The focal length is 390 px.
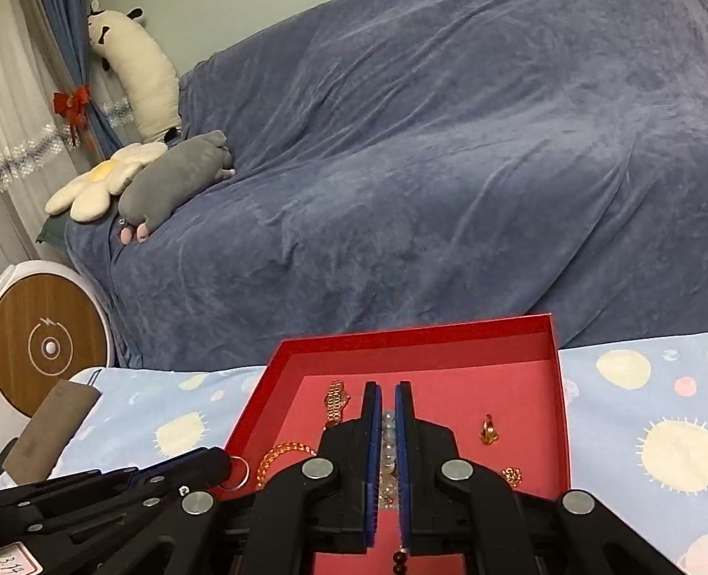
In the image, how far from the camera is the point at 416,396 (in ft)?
1.019

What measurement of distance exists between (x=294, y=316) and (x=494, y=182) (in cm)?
53.0

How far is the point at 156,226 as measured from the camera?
1058 mm

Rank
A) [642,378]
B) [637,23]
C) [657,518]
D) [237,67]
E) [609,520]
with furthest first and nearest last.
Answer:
[237,67] > [637,23] > [642,378] > [657,518] > [609,520]

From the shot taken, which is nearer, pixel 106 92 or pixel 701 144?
pixel 701 144

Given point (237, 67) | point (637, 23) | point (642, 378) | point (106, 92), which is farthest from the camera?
point (106, 92)

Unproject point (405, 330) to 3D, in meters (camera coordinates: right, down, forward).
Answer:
(0.041, 0.035, 0.309)

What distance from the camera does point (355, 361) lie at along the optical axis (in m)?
0.345

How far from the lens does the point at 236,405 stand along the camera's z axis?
374mm

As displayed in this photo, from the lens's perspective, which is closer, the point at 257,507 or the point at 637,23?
the point at 257,507

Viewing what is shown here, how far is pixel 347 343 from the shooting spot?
1.104 ft

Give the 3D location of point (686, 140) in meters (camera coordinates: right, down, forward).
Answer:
(0.622, -0.287, 0.499)

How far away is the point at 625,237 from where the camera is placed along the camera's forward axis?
0.571 metres

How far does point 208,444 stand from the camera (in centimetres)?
34.1

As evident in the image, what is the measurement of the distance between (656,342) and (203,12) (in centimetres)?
186.5

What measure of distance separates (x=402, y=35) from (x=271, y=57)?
0.527 m

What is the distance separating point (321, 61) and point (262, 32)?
0.365 meters

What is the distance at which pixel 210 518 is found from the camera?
64 mm

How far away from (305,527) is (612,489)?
226 millimetres

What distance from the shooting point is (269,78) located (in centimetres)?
123.6

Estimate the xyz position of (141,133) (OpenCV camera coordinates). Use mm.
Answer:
(-1030, -728, 1566)

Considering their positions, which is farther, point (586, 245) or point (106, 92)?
point (106, 92)

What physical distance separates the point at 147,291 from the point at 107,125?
992mm
